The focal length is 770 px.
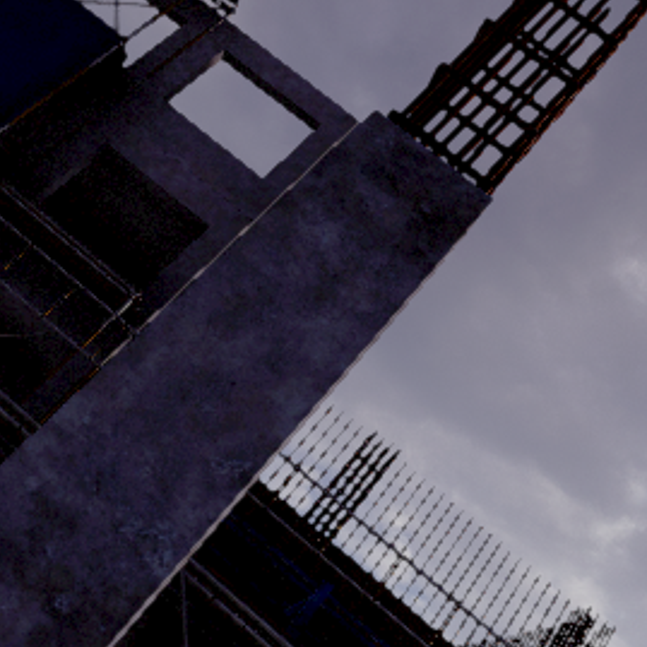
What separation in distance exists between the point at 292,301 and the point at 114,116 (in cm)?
1526

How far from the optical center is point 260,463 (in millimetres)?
2446

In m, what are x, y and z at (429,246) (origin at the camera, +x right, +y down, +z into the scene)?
(0.38, -0.27, 3.07)

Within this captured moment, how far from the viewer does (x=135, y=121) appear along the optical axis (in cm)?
1681

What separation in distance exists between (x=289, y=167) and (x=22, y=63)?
5.89 metres

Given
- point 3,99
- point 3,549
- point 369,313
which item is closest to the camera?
point 3,549

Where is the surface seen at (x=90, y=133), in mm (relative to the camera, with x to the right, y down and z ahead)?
(-5021, -3949, 16308)

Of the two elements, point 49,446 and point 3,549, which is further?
point 49,446

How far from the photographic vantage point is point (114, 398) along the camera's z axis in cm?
240

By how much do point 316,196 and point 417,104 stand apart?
0.78 metres

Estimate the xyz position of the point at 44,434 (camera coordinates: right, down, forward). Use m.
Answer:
(-0.87, 0.35, 2.27)

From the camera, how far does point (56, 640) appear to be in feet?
6.57

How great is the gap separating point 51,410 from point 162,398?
11.5 meters

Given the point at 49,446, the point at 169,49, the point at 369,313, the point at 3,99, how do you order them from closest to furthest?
the point at 49,446, the point at 369,313, the point at 3,99, the point at 169,49

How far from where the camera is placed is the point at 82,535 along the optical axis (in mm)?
2163

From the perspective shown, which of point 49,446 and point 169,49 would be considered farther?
point 169,49

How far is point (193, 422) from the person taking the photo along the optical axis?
8.01 feet

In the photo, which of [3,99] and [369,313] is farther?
[3,99]

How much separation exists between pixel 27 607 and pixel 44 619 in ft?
0.20

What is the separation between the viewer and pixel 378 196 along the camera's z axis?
3117 mm

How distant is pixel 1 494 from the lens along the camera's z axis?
2146 millimetres

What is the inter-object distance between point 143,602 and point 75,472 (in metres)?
0.45

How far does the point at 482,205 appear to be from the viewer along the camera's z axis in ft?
10.7
